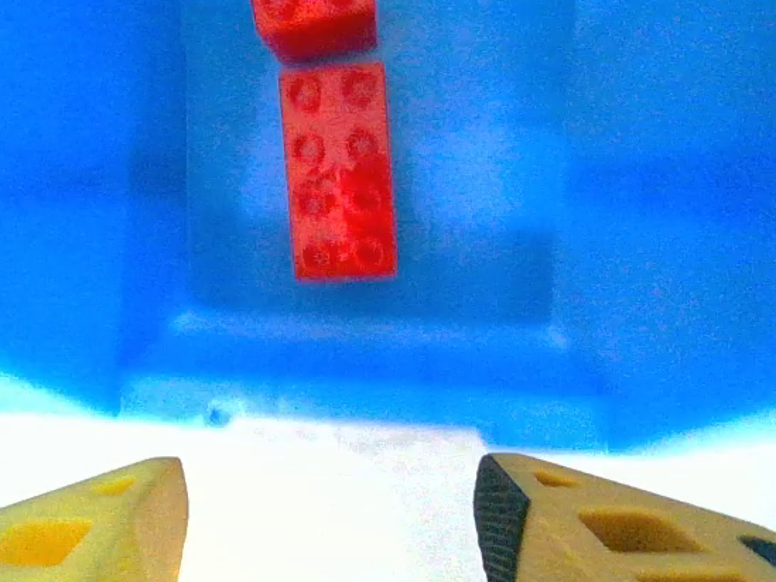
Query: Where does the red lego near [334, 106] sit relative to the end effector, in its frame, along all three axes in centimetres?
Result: Travel 0.1 centimeters to the right, 4.5 centimeters up and 10.1 centimeters forward.
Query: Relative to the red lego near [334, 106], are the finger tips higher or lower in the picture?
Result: The finger tips are lower in the picture.
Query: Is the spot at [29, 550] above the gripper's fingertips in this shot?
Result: No.
